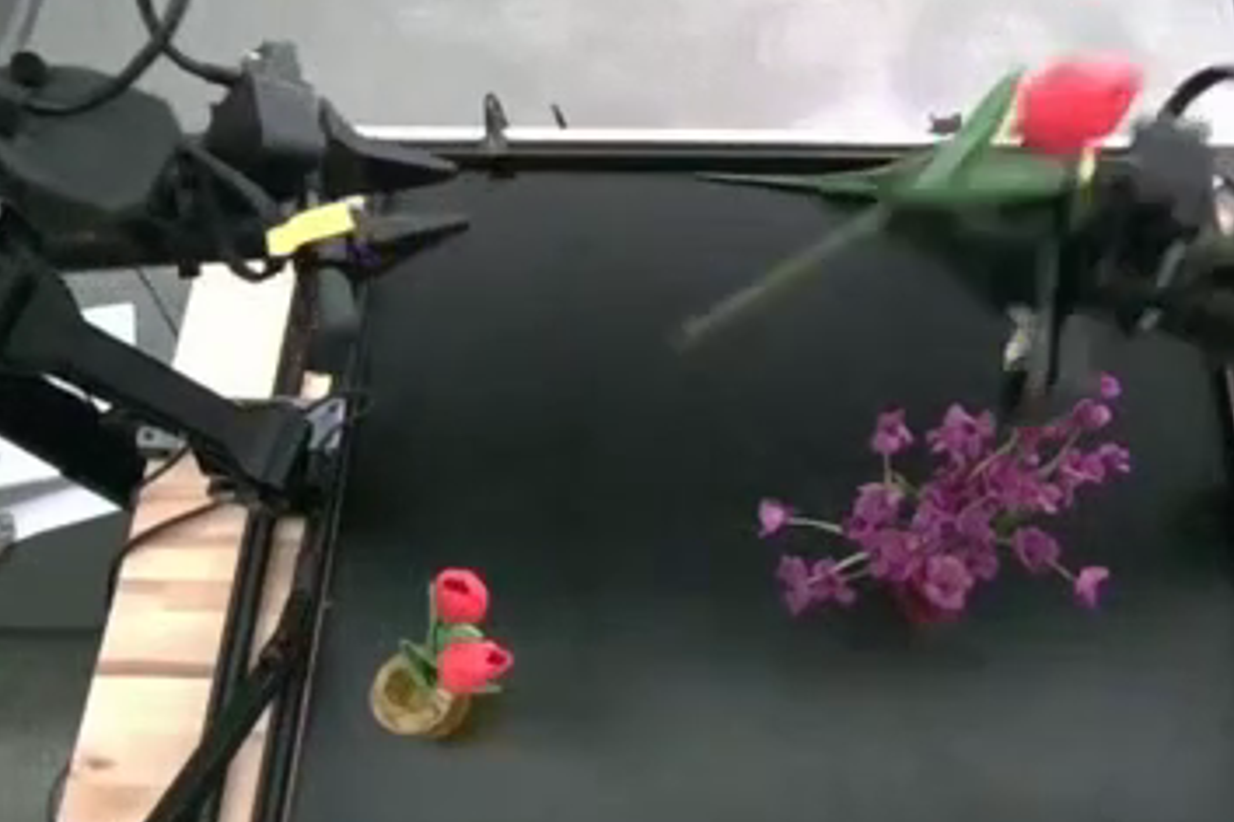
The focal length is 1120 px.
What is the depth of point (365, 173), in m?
0.615
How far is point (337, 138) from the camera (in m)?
0.584
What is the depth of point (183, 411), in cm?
84.2
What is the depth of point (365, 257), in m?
0.559
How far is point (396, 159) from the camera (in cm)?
61.0
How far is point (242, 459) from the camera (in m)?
0.884
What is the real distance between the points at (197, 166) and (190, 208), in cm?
2.5
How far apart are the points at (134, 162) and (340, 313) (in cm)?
11.2
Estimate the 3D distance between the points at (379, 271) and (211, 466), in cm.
39.8
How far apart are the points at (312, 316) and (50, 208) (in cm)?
11.6
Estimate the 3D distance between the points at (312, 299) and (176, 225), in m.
0.073
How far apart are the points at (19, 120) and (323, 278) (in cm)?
14.0
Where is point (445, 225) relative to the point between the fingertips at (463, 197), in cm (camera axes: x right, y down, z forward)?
-0.3, 1.8, -2.3
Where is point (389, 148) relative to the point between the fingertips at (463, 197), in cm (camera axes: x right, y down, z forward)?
-3.5, -2.5, -2.0
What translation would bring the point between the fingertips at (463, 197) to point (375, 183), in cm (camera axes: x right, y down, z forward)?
-4.8, -0.7, -0.5
